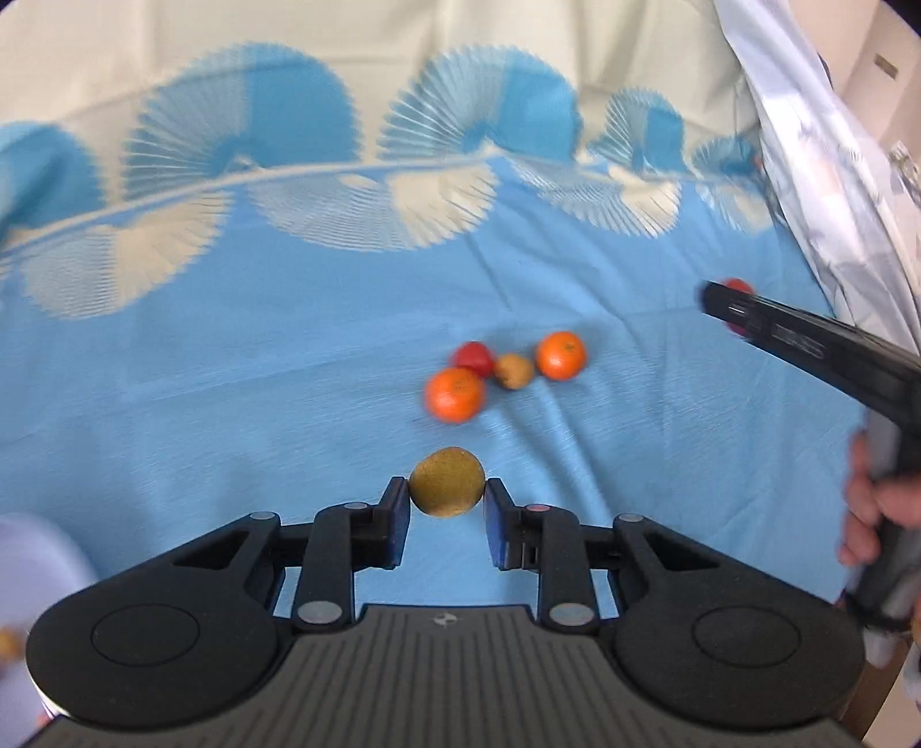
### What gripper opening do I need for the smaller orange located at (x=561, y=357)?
39 mm, roughly.

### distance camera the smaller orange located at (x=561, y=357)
Maybe 309 mm.

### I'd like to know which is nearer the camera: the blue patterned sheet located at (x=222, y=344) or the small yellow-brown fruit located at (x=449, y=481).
That's the small yellow-brown fruit.

